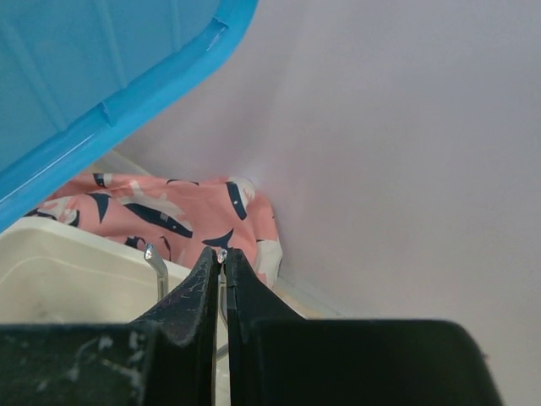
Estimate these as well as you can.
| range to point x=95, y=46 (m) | 0.158 |
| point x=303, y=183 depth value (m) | 0.469 |
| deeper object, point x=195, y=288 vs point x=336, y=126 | point x=336, y=126 |
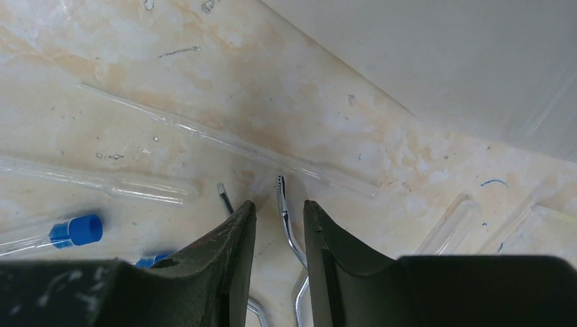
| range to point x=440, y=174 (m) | 0.170 |
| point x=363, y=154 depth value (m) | 0.158 |
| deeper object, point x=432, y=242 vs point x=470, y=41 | point x=432, y=242 |
